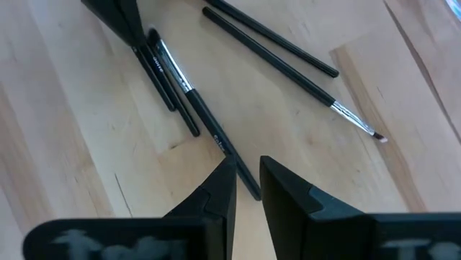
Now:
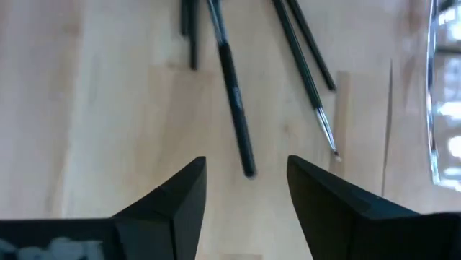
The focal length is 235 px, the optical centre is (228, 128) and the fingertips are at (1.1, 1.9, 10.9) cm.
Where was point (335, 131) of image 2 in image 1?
[363, 113]
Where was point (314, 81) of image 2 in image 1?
[310, 79]
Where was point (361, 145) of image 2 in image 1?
[402, 109]
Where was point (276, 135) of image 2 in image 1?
[303, 150]
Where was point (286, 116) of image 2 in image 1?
[303, 127]
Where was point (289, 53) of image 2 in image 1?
[270, 66]
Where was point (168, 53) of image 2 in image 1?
[167, 135]
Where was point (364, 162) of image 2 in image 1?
[418, 126]
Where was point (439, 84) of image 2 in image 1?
out of view
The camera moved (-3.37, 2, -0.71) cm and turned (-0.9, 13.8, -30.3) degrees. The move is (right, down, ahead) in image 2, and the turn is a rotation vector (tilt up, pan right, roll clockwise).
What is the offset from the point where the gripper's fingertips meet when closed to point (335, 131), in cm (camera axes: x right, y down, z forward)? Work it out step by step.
Match in image 1: (363, 113)
Lens distortion: small
Corrected for the turn = (363, 113) rotated by (0.9, -13.8, 30.3) degrees = (289, 161)
Parallax in x = 289 − 335 = -46 px
Pixels from centre = 289 − 228 = 61 px
Depth = (focal length × move right − pixels from centre × move ahead) ÷ parallax = (235 × (-3.37) − 61 × (-0.71)) ÷ (-46) = (-791.95 − (-43.31)) ÷ (-46) = -748.64 ÷ (-46) = 16.3 cm
Right of the camera = (x − centre x) × depth ÷ focal length = (335 − 228) × 16.3 ÷ 235 = 7.4 cm
Down from the camera = (y − centre y) × depth ÷ focal length = (131 − 128) × 16.3 ÷ 235 = 0.2 cm
Offset = (right, down, depth) − fingertips = (7.4, 0.2, 16.3) − (1.1, 1.9, 10.9) = (6.3, -1.7, 5.4) cm
If I closed now, would that point be between the fingertips? no
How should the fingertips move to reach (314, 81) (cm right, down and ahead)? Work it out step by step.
Match in image 1: (310, 79)
Lens distortion: small
Corrected for the turn = (310, 79) rotated by (0.9, -13.8, 30.3) degrees = (266, 110)
Parallax in x = 266 − 314 = -48 px
Pixels from centre = 266 − 228 = 38 px
Depth = (focal length × move right − pixels from centre × move ahead) ÷ parallax = (235 × (-3.37) − 38 × (-0.71)) ÷ (-48) = (-791.95 − (-26.98)) ÷ (-48) = -764.97 ÷ (-48) = 15.9 cm
Right of the camera = (x − centre x) × depth ÷ focal length = (314 − 228) × 15.9 ÷ 235 = 5.8 cm
Down from the camera = (y − centre y) × depth ÷ focal length = (81 − 128) × 15.9 ÷ 235 = -3.2 cm
Offset = (right, down, depth) − fingertips = (5.8, -3.2, 15.9) − (1.1, 1.9, 10.9) = (4.7, -5.1, 5.0) cm
If I closed now, would that point be between the fingertips? no
